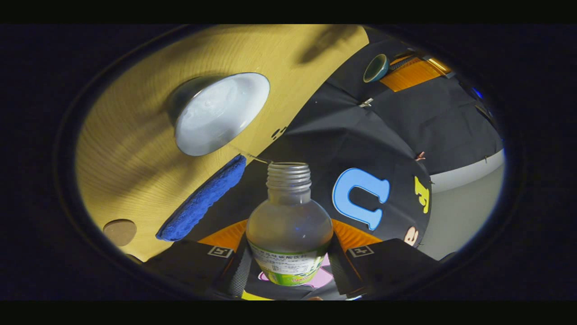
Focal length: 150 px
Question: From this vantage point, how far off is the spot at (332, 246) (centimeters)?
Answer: 8.7

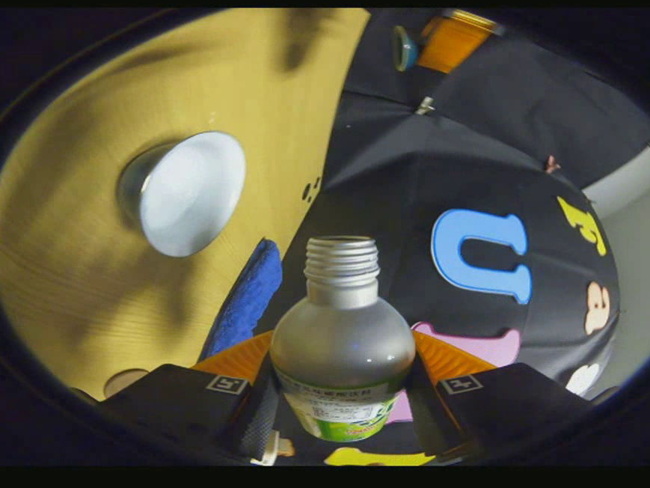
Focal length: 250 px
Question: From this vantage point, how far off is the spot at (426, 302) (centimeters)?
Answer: 46.1

